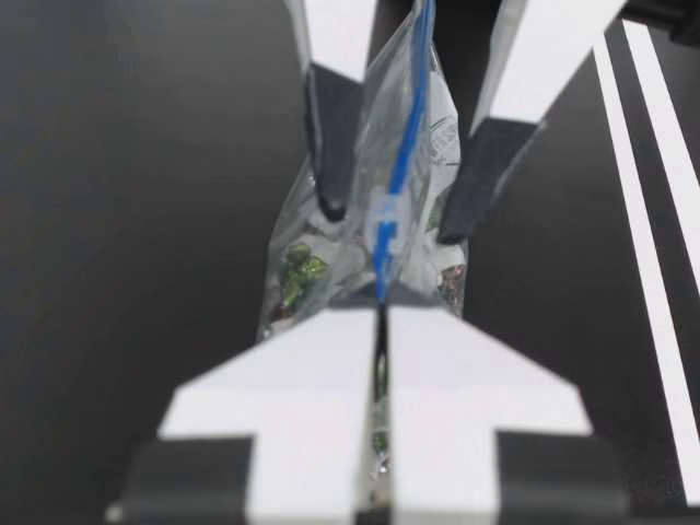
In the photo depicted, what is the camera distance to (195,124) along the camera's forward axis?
30.7cm

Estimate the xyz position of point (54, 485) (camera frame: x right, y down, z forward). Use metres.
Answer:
(-0.101, 0.072, 0.222)

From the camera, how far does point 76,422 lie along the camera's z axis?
23.3cm

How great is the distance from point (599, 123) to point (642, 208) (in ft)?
0.158

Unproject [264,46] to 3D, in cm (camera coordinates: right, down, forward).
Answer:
(-5.2, -10.2, 33.6)

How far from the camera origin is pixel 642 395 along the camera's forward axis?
0.786ft

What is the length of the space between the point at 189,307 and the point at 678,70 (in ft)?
0.819

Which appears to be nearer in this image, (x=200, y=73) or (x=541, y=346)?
(x=541, y=346)

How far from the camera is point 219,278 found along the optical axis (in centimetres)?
26.6

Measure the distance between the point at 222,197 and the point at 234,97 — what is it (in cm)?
5.7

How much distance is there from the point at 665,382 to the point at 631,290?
3.7 cm

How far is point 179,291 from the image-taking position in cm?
26.2

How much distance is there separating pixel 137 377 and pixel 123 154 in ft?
0.341

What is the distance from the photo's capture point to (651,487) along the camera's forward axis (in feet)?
0.726

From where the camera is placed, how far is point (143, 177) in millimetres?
290

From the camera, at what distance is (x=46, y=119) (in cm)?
30.6

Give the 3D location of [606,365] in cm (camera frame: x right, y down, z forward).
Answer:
(8.3, 3.8, 24.6)

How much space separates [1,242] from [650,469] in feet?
0.818

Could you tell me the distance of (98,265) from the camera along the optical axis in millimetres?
267
